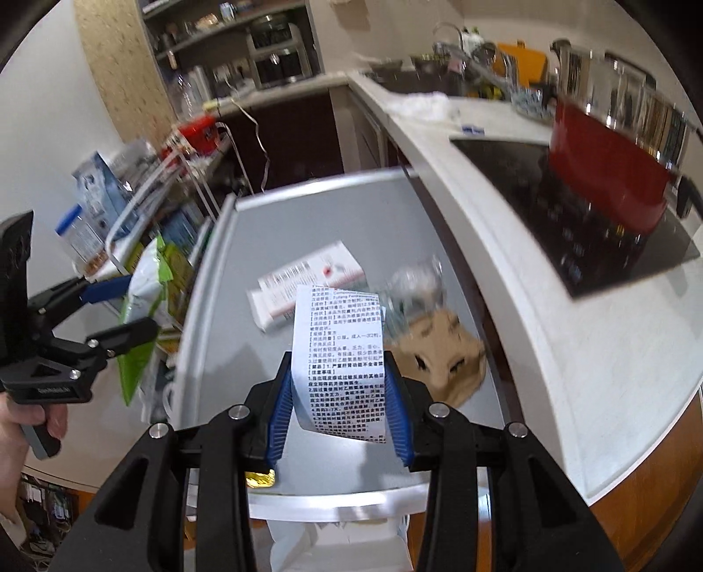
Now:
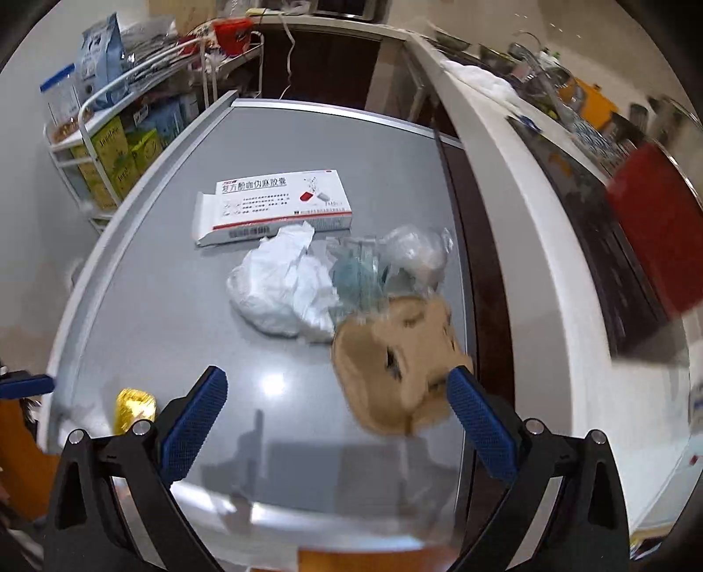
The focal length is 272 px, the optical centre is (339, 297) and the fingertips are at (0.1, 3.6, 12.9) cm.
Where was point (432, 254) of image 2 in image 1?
[427, 280]
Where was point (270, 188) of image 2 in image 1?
[300, 274]
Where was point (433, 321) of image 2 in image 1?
[440, 327]
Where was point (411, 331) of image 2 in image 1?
[427, 339]
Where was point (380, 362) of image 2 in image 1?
[414, 366]
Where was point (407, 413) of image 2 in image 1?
[443, 393]
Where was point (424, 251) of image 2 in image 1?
[421, 281]
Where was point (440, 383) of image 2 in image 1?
[458, 366]
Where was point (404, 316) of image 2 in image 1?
[421, 330]
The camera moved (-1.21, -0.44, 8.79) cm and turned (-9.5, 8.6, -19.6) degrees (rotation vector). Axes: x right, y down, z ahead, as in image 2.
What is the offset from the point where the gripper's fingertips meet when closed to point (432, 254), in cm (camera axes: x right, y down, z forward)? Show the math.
In image 1: (427, 280)
Lens distortion: small
Without the rotation = (427, 280) rotated by (9.5, -8.6, 19.6) degrees = (393, 260)
Shift in x = 393 - 432 = -39 px
Pixels from centre = 393 - 339 = 54 px
Depth = (focal length × move right - pixels from centre × move ahead) / shift = (272 × (-1.21) - 54 × 8.79) / (-39) = (-329.12 - 474.66) / (-39) = -803.78 / (-39) = 20.6 cm
Right of the camera ≈ 7.4 cm
Down from the camera ≈ -3.4 cm
From the fingertips = (right, down, depth) - fingertips = (7.4, -3.4, 20.6) - (0.1, 3.6, 12.9) = (7.3, -7.0, 7.7) cm
Between the fingers? no
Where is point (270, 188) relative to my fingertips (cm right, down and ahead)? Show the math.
In image 1: (300, 274)
Lens distortion: too large to triangulate
Estimated depth ≈ 24.0 cm
Right of the camera ≈ -6.6 cm
Down from the camera ≈ -10.4 cm
From the fingertips = (right, down, depth) - fingertips = (-6.6, -10.4, 24.0) - (0.1, 3.6, 12.9) = (-6.7, -14.0, 11.1) cm
Between the fingers? no
